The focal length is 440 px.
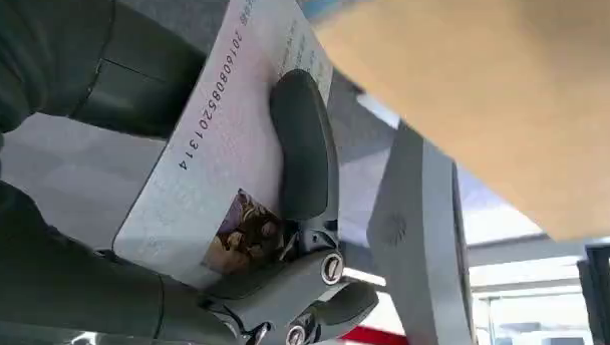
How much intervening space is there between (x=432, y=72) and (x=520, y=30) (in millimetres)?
46

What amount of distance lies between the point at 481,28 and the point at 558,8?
3.2 centimetres

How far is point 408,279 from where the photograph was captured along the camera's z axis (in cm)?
116.6

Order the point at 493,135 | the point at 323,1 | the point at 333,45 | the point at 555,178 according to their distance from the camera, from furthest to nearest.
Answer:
the point at 555,178 > the point at 493,135 > the point at 333,45 > the point at 323,1

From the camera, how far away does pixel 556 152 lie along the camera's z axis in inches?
12.24

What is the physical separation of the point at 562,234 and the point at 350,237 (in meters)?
2.735

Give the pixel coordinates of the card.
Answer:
(214, 174)

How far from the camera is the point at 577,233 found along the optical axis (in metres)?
0.472

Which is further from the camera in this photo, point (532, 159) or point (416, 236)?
point (416, 236)

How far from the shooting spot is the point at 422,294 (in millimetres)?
1125

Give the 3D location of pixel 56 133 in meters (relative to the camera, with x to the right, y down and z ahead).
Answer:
(-1.153, -0.179, 2.002)

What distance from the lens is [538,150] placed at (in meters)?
0.307

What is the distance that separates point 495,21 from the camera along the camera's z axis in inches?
7.80

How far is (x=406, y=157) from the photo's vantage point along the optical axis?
1301 mm

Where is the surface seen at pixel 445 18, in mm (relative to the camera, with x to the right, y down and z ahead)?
(64, -70, 198)

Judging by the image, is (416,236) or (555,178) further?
(416,236)

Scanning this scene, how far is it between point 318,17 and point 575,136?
0.220 metres

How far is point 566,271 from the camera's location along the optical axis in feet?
10.203
